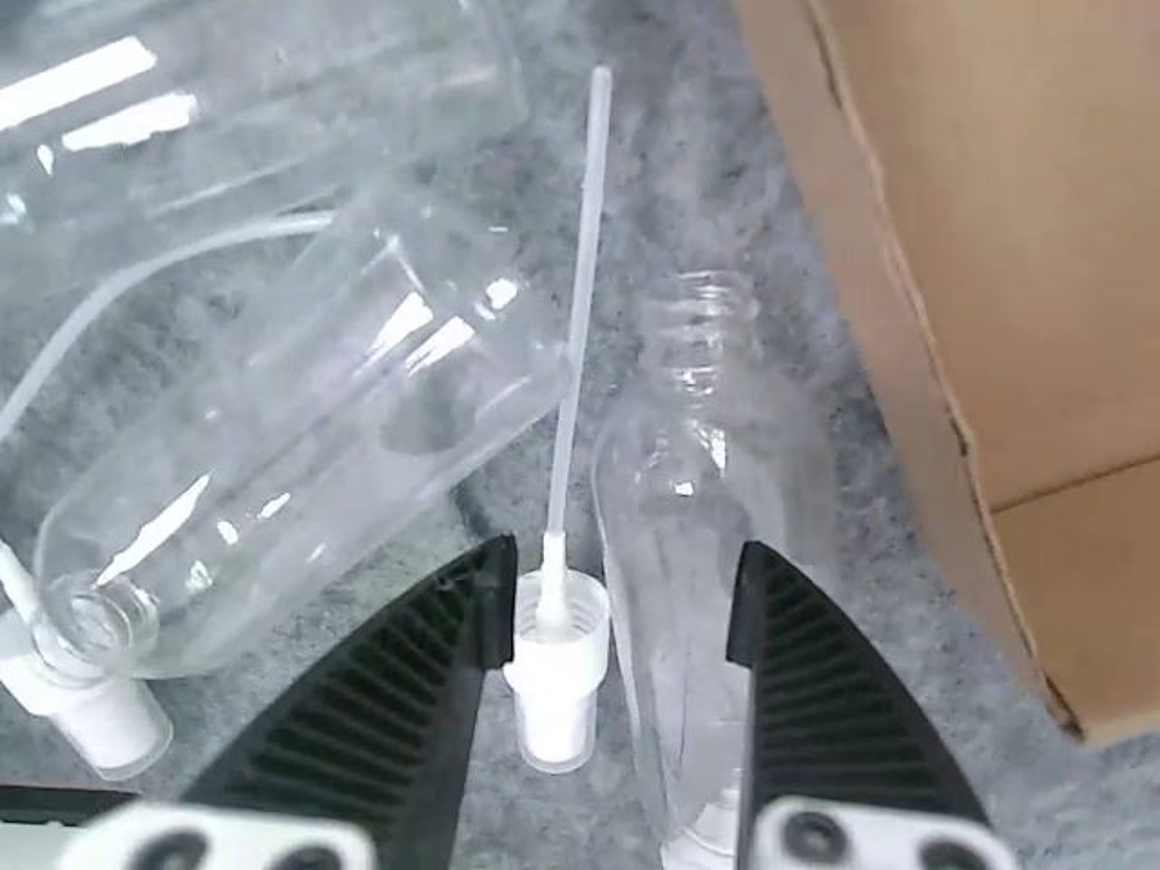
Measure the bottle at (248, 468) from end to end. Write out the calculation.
Actual size ≈ 12.3 cm
Edges: (53, 626), (513, 255)
Size in pixels = sqrt((513 - 53)^2 + (626 - 255)^2) = 591 px
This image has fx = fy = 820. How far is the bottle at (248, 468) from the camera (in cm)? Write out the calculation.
Distance from the camera = focal length * actual size / size in pixels = 820 * 12.3 / 591 = 17.1 cm
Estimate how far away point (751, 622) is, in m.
0.118
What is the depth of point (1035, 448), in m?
0.164
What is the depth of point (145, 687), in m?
0.187
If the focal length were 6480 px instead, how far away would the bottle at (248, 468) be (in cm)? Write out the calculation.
Distance from the camera = focal length * actual size / size in pixels = 6480 * 12.3 / 591 = 134.9 cm
